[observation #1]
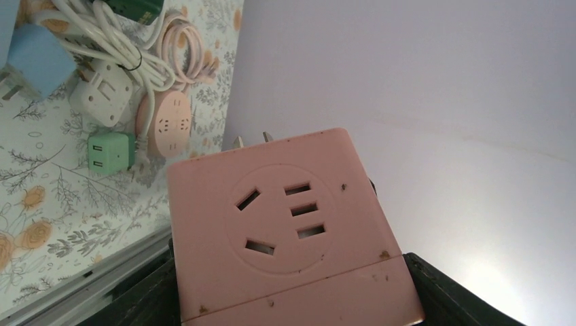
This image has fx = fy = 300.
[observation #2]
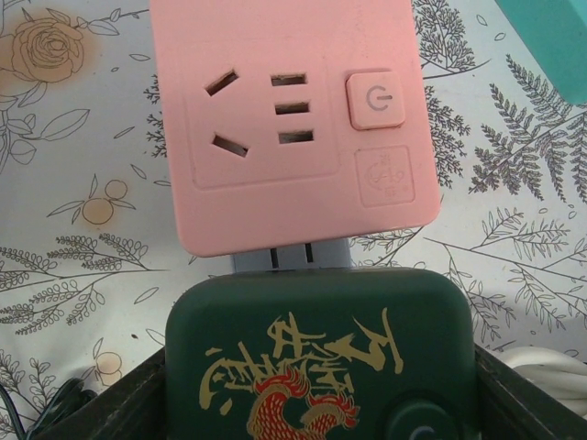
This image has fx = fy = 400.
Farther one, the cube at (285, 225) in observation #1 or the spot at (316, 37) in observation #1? the spot at (316, 37) in observation #1
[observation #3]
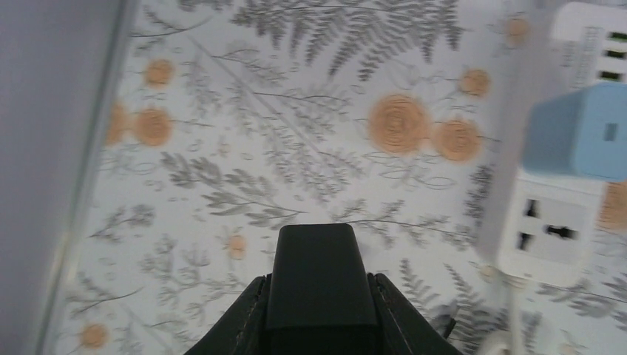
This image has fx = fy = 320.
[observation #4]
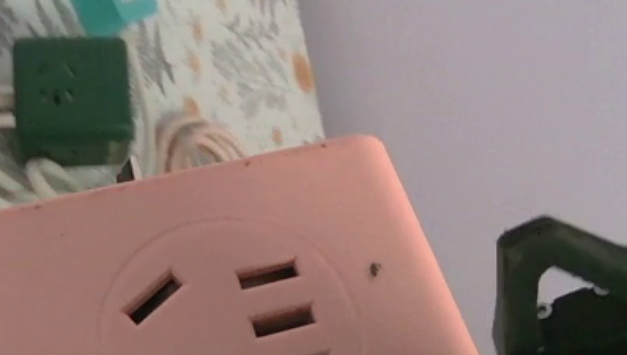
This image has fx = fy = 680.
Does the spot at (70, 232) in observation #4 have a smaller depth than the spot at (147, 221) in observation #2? yes
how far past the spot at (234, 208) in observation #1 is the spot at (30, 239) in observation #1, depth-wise 7.5 in
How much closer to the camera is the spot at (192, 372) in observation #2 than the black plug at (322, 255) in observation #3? 0.9 in
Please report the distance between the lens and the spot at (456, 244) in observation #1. 28.3 in
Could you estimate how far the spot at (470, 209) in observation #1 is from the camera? 27.9 in
